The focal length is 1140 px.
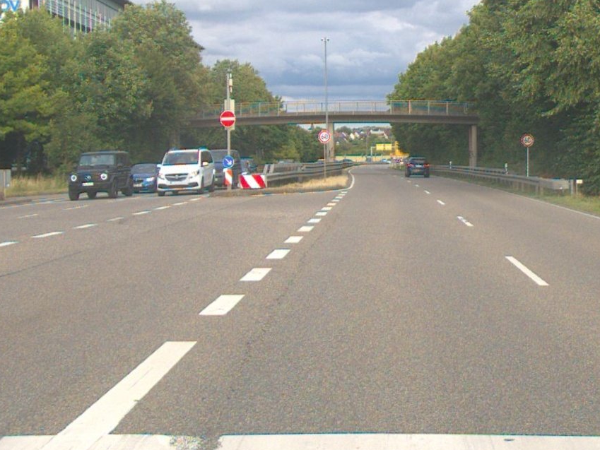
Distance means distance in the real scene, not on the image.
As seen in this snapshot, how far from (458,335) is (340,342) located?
105 centimetres

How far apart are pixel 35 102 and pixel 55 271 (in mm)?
67002

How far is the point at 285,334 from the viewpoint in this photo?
392 inches

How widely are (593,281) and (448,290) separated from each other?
2167mm

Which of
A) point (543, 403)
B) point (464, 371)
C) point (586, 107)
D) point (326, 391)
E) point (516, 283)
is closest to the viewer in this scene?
point (543, 403)

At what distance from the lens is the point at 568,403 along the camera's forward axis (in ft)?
23.1

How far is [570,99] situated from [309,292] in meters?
36.4

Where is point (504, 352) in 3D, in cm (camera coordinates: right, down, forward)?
(161, 96, 898)

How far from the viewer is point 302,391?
7635 mm

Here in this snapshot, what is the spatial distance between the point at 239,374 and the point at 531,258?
392 inches

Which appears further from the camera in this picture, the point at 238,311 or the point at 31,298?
the point at 31,298

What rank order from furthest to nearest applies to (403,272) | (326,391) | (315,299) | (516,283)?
(403,272) → (516,283) → (315,299) → (326,391)

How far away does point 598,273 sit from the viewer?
1498 centimetres

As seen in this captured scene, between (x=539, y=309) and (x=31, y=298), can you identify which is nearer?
(x=539, y=309)

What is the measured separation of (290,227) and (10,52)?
59.4 m

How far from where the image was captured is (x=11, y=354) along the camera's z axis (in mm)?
9190

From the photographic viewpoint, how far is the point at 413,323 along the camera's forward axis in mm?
10493

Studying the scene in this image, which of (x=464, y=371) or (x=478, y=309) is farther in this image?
(x=478, y=309)

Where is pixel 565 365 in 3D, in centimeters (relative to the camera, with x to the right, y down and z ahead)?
(196, 99, 838)

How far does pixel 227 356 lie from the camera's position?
887cm

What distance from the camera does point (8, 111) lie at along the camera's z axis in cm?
7846

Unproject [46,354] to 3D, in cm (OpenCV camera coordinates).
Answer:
(-197, 95, 923)

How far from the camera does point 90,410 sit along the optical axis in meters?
7.13
